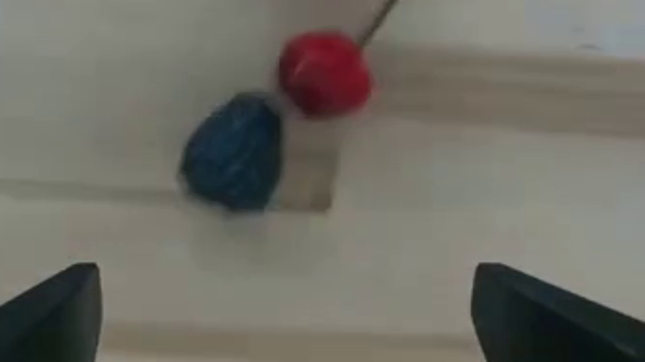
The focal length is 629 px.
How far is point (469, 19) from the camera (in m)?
0.144
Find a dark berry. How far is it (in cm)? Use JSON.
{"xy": [234, 150], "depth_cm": 13.9}
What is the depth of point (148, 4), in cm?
14.4
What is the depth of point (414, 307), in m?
0.164
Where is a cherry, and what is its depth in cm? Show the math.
Location: (326, 71)
Opposite edges: (278, 75), (372, 75)
Size in pixels = 372 - 278 = 94 px
Real size ≈ 2.0 cm
Depth = focal length * real size / size in pixels = 629 * 2.0 / 94 = 13.4 cm
